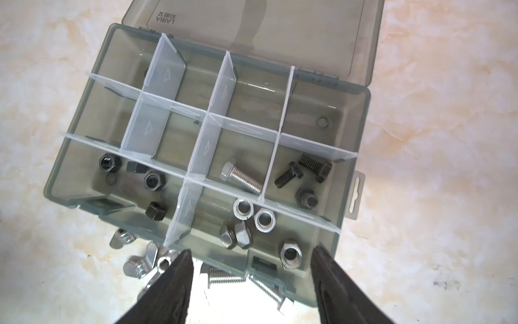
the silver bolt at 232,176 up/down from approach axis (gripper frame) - 2.2 centimeters down.
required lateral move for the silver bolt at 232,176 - Left.
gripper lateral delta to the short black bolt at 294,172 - 4.4 centimeters to the right.
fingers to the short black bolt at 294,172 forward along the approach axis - 11.3 centimeters.
